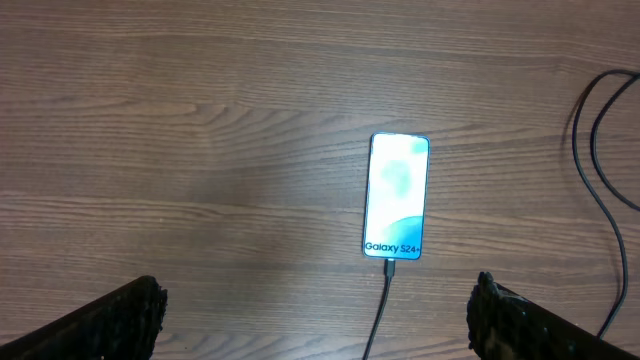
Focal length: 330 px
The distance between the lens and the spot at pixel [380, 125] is 42 centimetres.
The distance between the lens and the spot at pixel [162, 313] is 10 centimetres.
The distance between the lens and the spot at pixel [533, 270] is 43 centimetres.
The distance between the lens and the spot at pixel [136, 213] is 40 centimetres.
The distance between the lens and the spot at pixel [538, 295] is 43 centimetres.
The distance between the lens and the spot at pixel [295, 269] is 41 centimetres.
